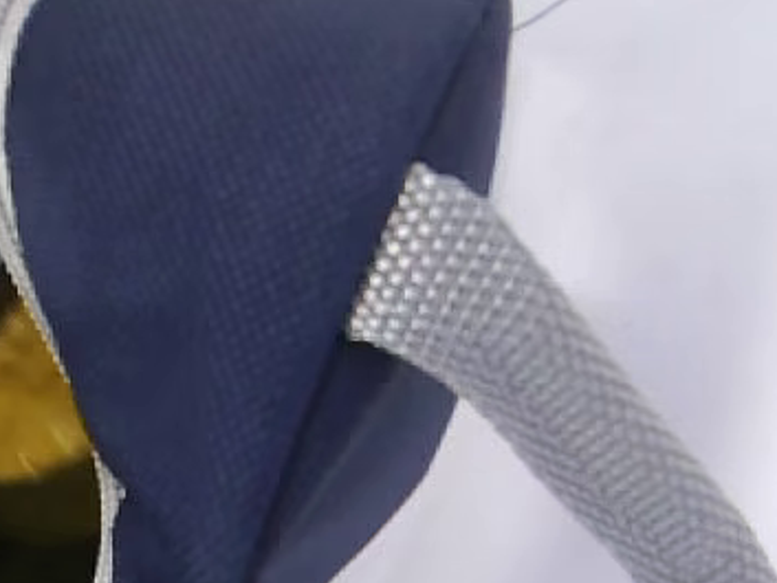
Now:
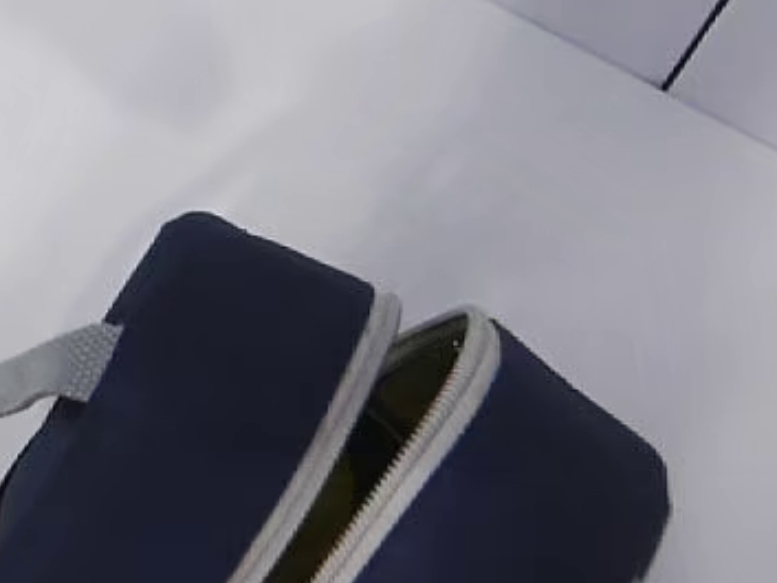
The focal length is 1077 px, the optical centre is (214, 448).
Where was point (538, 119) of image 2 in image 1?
out of view
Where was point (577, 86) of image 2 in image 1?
out of view
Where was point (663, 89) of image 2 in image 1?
out of view
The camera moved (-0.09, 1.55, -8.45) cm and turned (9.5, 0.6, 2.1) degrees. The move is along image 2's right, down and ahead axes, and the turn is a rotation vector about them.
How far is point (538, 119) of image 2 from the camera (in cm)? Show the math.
Match in image 1: out of view, so can't triangulate
Depth by eye ~ 50.6 cm
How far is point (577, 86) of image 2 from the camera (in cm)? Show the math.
Match in image 1: out of view, so can't triangulate
Depth by eye ~ 51.1 cm
